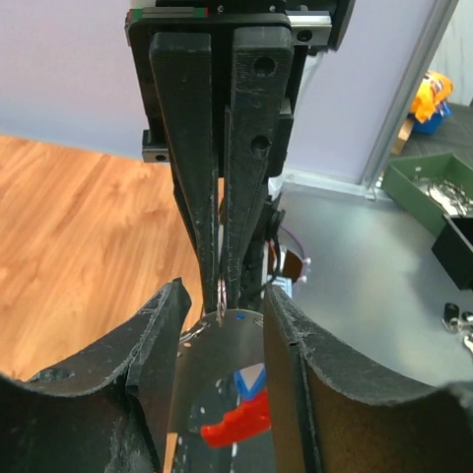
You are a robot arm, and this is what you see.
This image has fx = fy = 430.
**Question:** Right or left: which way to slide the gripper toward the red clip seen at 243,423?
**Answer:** right

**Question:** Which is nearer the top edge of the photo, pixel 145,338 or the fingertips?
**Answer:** the fingertips

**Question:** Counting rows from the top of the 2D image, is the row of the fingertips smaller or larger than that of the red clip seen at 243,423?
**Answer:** smaller

